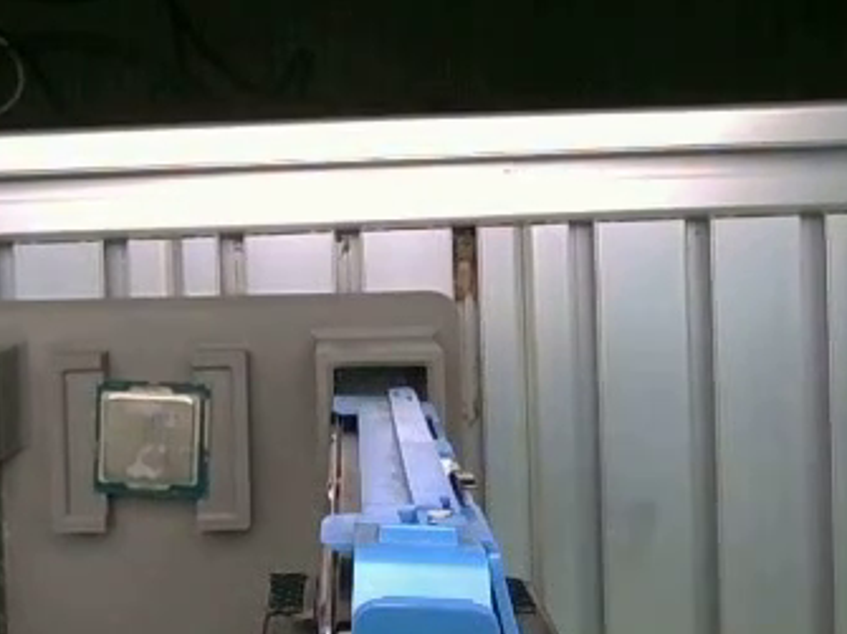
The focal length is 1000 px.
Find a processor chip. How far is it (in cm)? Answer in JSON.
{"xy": [152, 423], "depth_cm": 32.4}
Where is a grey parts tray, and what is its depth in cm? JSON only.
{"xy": [11, 579], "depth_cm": 33.6}
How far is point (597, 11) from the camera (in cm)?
118.3
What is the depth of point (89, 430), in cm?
32.7
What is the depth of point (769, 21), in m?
1.184
